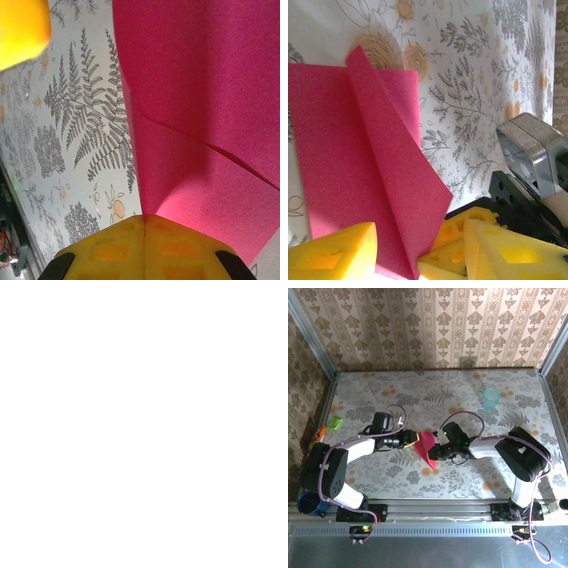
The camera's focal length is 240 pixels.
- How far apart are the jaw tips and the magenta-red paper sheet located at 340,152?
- 65 mm
